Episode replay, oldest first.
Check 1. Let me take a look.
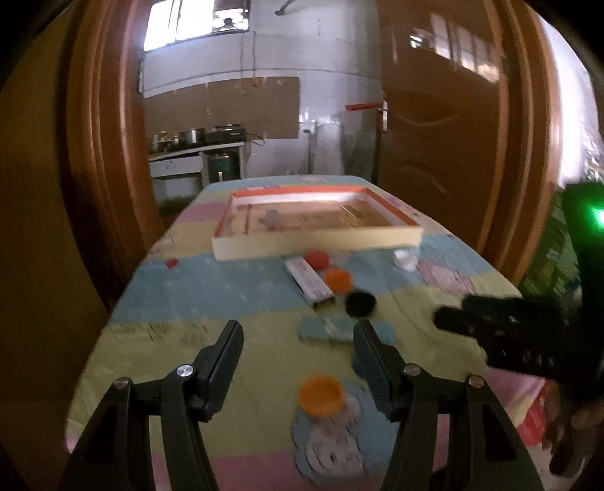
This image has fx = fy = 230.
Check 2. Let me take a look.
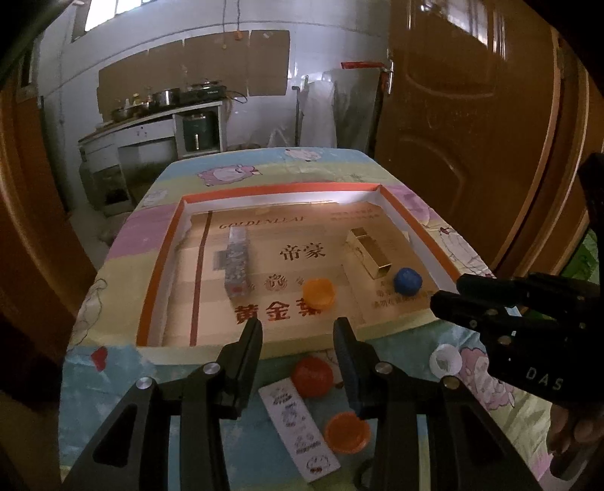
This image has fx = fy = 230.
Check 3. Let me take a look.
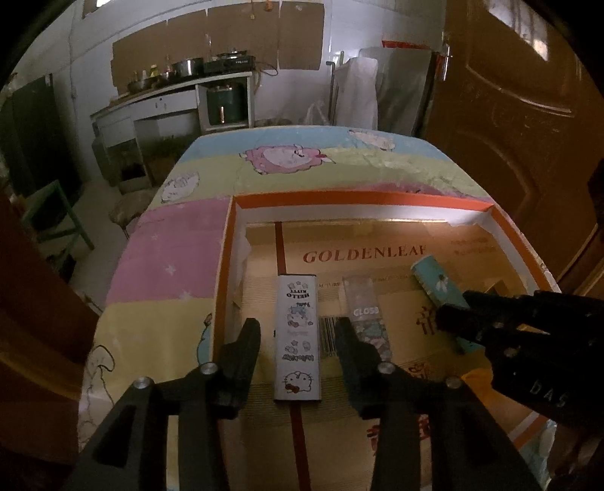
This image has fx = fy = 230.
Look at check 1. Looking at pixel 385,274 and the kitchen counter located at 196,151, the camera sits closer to pixel 385,274.
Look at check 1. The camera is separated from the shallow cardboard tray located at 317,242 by 29.5 centimetres.
